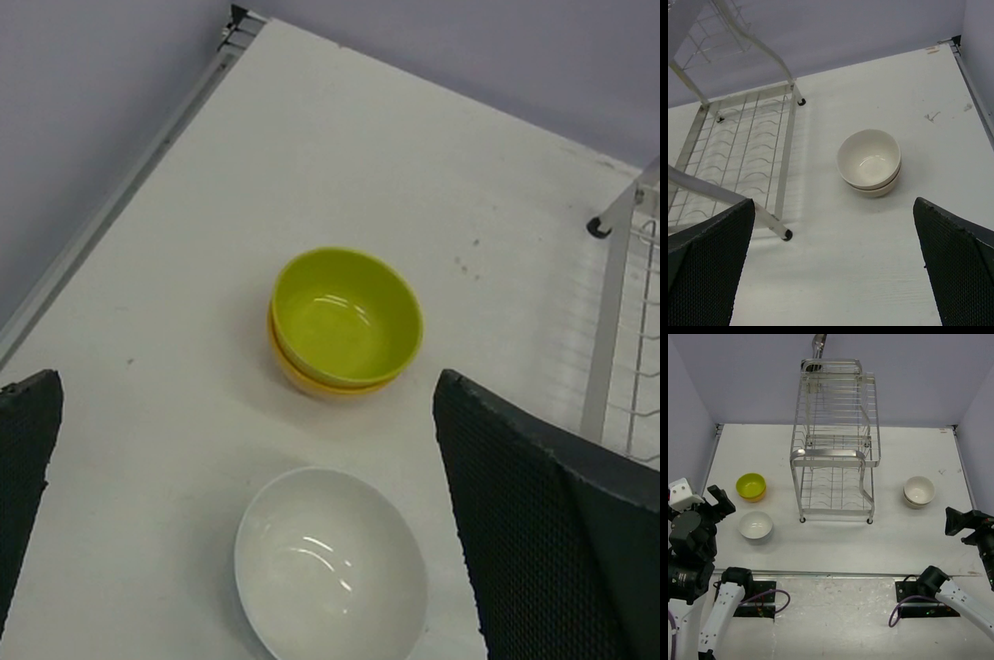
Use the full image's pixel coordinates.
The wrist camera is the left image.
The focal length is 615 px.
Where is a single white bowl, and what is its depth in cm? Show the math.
Location: (330, 574)
Endpoints: (235, 576), (426, 576)
Apparent span = 426 − 235 = 191 px
Physical span ≈ 12.1 cm
Distance from the camera = focal length × physical span / apparent span = 615 × 12.1 / 191 = 39.0 cm
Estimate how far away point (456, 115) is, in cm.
68.6
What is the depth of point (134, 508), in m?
0.42
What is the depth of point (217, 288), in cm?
52.5
